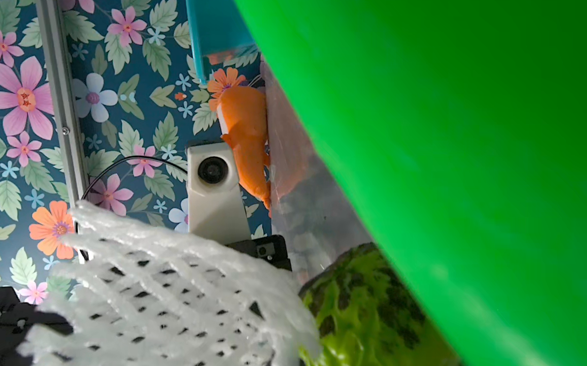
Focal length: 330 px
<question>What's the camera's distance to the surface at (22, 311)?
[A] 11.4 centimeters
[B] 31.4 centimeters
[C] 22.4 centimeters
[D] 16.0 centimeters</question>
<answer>[B]</answer>
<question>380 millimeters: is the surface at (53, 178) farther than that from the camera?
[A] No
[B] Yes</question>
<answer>[B]</answer>
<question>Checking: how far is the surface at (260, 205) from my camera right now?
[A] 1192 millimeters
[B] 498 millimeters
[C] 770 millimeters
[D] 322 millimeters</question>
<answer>[C]</answer>
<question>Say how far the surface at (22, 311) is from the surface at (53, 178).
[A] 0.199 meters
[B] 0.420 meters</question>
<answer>[B]</answer>
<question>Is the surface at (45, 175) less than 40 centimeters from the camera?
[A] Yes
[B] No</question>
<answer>[B]</answer>
